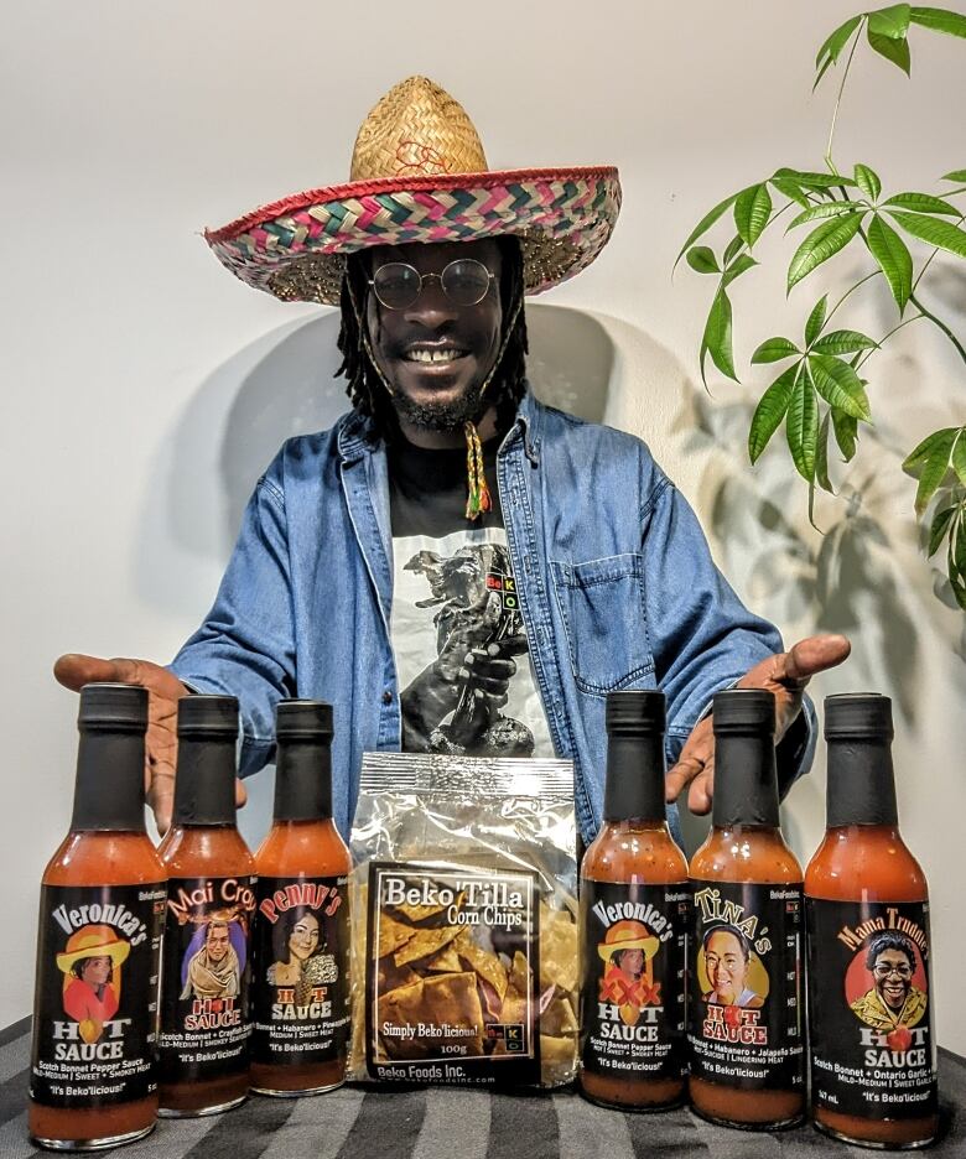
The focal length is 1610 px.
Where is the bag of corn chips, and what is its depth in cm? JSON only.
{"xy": [466, 921], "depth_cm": 66.3}
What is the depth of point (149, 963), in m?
0.62
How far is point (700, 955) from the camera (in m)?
0.63
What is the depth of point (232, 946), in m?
0.64
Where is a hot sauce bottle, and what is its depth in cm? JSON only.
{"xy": [98, 944], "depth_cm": 61.0}
